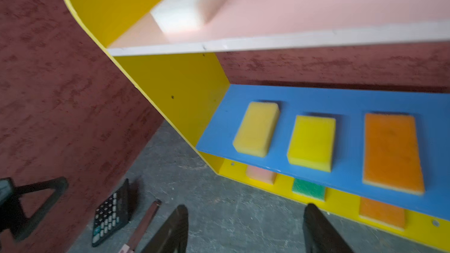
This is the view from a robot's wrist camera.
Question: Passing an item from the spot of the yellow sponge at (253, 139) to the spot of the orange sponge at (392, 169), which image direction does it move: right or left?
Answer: Right

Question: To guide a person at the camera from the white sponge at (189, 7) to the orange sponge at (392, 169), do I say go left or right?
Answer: Right

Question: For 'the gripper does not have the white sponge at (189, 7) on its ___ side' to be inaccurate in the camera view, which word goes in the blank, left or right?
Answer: Left

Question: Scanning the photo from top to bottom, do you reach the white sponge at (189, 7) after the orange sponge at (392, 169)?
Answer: No

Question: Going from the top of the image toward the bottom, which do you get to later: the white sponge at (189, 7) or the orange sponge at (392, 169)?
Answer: The orange sponge

